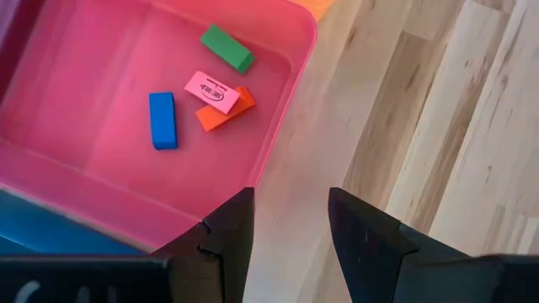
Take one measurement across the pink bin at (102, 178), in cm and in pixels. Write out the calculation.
Real span ≈ 24.1 cm
Edge pixels: (25, 47), (270, 147)
Span in the image = √((270 − 25)² + (147 − 47)²) = 265 px
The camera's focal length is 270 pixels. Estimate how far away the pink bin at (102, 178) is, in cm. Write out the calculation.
Depth = focal length × real span / span in the image = 270 × 24.1 / 265 = 24.6 cm
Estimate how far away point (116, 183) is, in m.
0.244
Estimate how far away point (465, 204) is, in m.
0.242
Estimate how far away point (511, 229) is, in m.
0.241
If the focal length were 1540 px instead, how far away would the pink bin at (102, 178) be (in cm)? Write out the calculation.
Depth = focal length × real span / span in the image = 1540 × 24.1 / 265 = 140.1 cm
